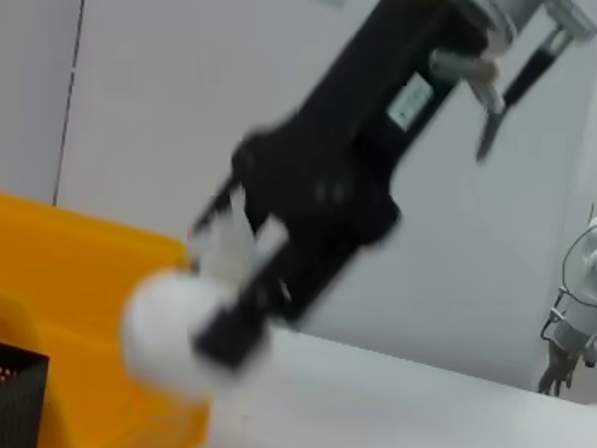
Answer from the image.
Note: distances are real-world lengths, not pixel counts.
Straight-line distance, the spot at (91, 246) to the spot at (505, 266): 14.7 inches.
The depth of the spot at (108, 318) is 21.0 inches.
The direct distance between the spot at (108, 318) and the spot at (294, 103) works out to 13.1 inches.
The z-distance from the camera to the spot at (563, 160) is 30.5 inches.
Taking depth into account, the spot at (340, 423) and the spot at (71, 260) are 8.2 inches apart.
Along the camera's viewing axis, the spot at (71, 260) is 21.1 inches out.
